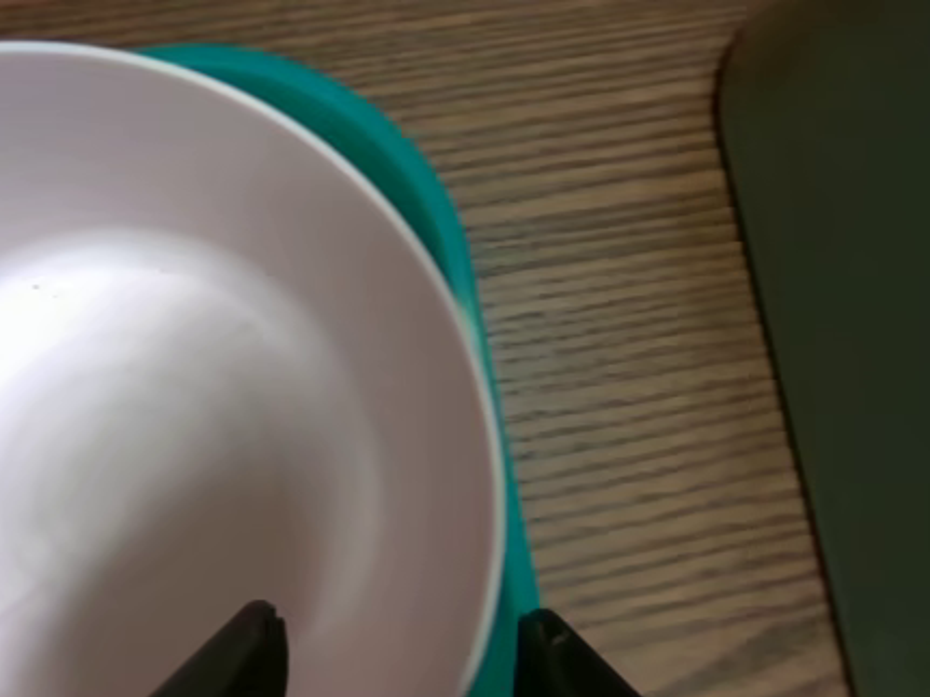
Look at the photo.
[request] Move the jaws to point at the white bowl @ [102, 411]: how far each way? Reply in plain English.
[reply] Correction is 55 millimetres to the left and 12 millimetres up.
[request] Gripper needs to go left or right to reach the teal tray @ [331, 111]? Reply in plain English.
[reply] Left for the teal tray @ [331, 111].
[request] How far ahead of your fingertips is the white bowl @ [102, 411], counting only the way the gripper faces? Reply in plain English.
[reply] About 44 millimetres.
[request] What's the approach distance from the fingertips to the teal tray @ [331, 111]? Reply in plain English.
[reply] Roughly 69 millimetres.
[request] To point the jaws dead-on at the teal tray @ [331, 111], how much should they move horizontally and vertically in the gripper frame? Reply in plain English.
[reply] To line the gripper up with the teal tray @ [331, 111] in its own frame, it should move 13 millimetres to the left and 61 millimetres up.
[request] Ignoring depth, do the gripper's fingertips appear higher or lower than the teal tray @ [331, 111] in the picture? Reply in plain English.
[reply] The gripper's fingertips are lower in the picture.
